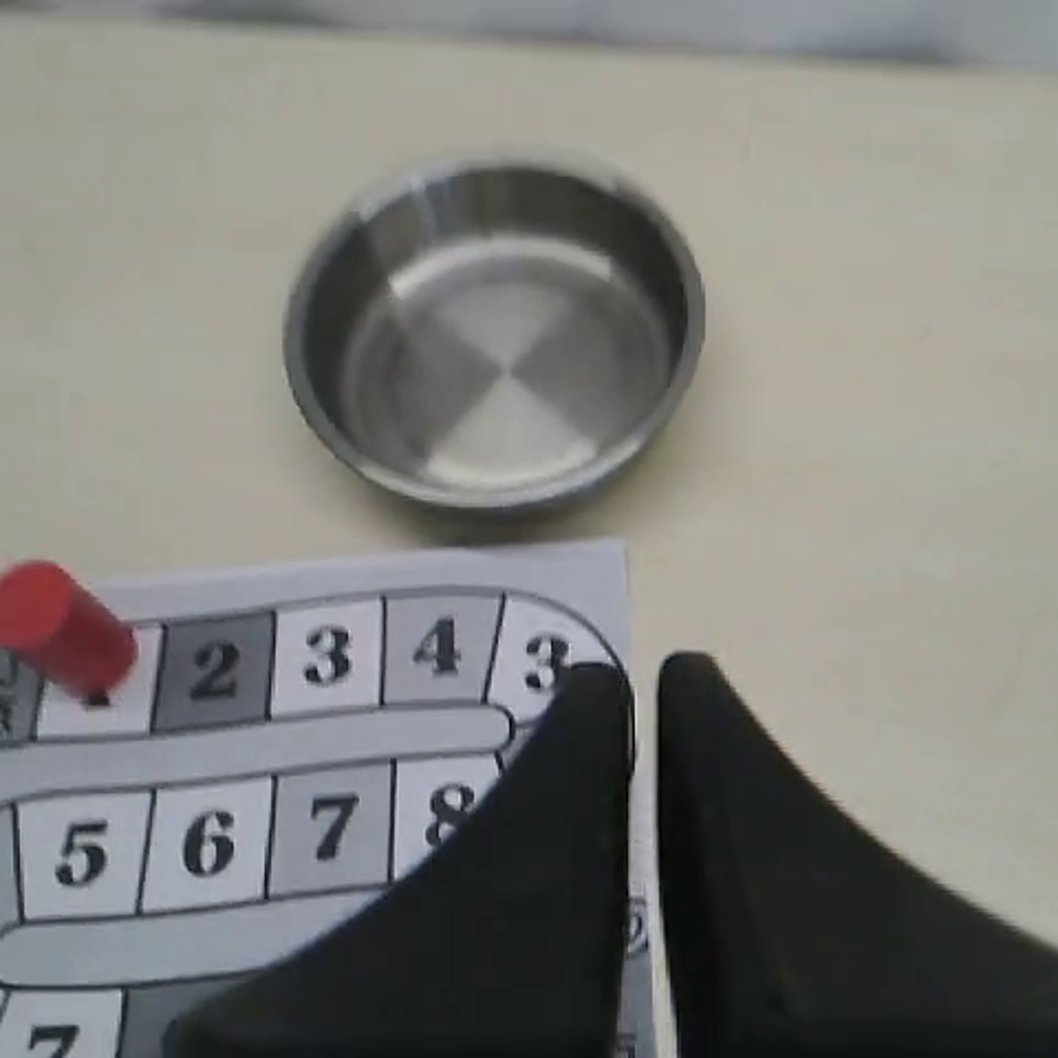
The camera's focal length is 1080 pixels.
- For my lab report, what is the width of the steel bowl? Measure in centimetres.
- approx. 17.6 cm
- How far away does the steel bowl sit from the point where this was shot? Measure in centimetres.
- approx. 47.6 cm
